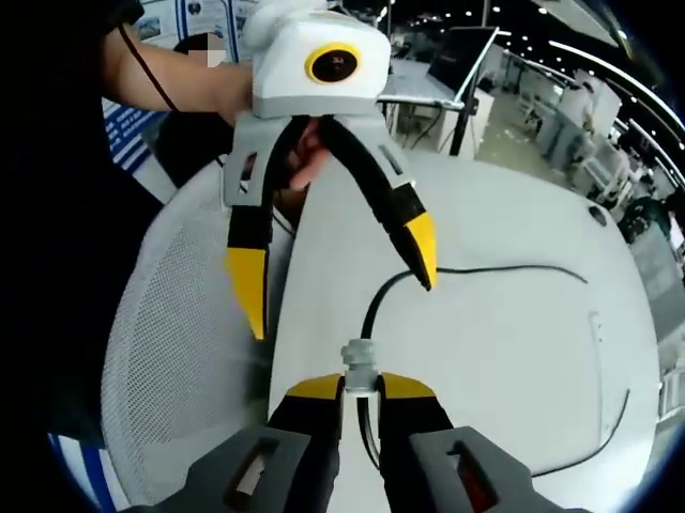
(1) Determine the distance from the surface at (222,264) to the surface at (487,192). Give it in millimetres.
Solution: ~521 millimeters
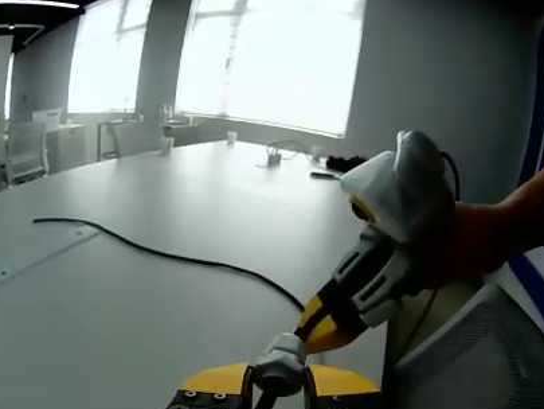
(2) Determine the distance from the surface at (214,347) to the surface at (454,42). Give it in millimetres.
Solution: ~2579 millimeters
